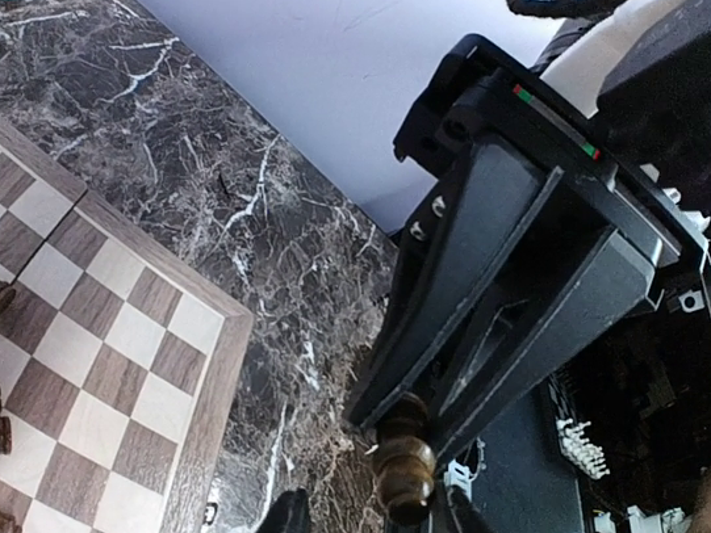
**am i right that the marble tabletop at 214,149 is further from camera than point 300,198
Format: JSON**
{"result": false}

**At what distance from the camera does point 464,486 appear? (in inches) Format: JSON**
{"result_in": 16.6}

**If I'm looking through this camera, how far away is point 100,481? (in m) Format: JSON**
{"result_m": 0.172}

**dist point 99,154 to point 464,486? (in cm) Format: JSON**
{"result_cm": 45.6}

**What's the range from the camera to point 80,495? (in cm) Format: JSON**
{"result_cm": 16.0}

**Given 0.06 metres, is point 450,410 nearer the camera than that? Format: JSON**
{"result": false}

